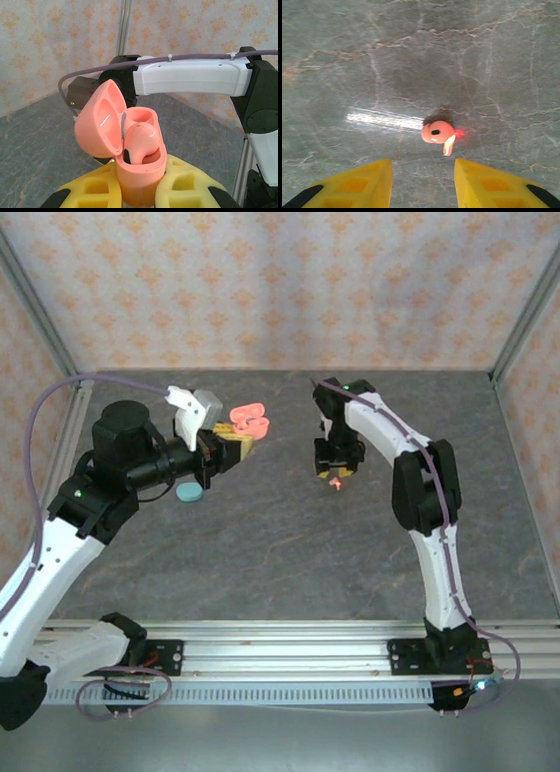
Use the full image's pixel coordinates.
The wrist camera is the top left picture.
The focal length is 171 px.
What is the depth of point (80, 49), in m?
0.710
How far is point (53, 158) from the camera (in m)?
0.477
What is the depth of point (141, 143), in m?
0.066
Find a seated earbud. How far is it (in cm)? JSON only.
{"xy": [139, 139], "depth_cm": 6.6}
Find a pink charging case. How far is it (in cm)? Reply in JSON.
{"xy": [139, 173], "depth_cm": 6.1}
